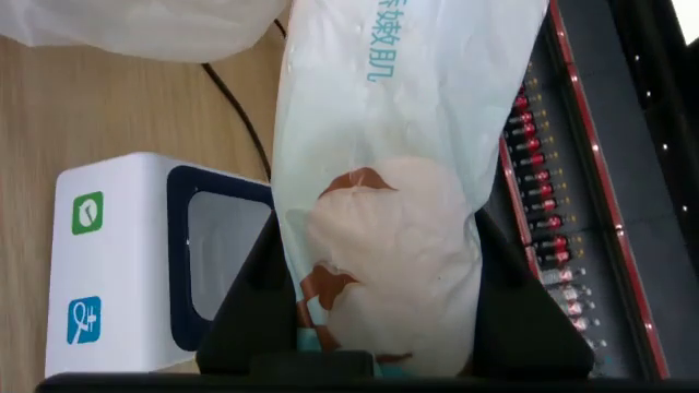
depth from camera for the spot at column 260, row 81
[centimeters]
approx. 40.4 centimeters

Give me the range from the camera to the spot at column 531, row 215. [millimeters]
approx. 1896 millimeters

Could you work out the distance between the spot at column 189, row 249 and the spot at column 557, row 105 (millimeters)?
approx. 2252 millimeters

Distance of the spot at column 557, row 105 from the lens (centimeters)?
approx. 197.7 centimeters

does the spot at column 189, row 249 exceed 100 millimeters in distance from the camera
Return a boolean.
true

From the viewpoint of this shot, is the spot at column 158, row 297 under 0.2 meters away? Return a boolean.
true

